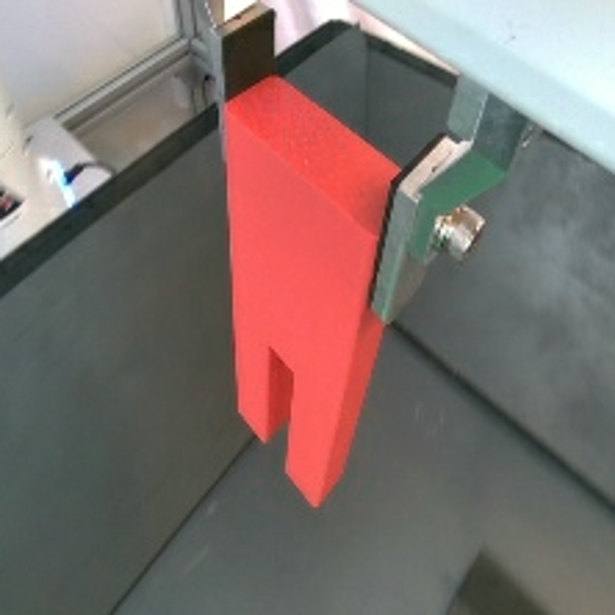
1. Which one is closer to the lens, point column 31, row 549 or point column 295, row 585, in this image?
point column 31, row 549
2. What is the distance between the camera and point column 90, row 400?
345 mm
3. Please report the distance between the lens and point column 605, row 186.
413 mm
